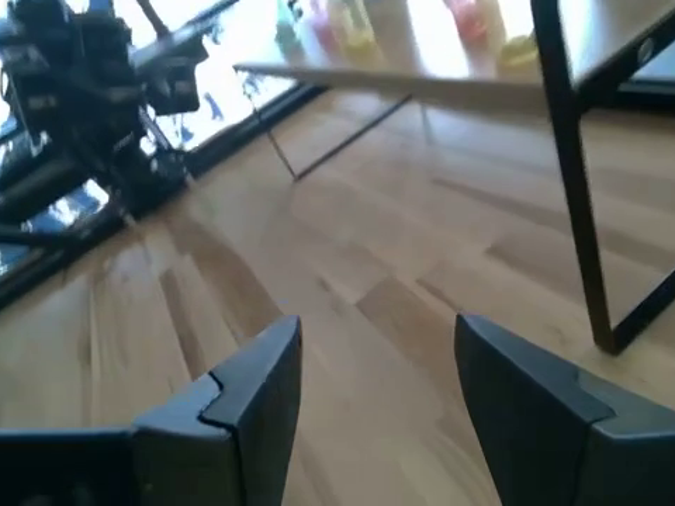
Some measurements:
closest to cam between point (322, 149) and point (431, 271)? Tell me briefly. Point (431, 271), it seems.
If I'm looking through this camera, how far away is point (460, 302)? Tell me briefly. Approximately 300 mm.
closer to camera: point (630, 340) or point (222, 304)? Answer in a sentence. Point (630, 340) is the nearer one.
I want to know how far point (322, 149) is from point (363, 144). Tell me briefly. Close to 62 mm.
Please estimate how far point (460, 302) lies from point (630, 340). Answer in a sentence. The distance is about 98 mm.
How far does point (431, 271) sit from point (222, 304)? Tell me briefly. Around 194 mm.
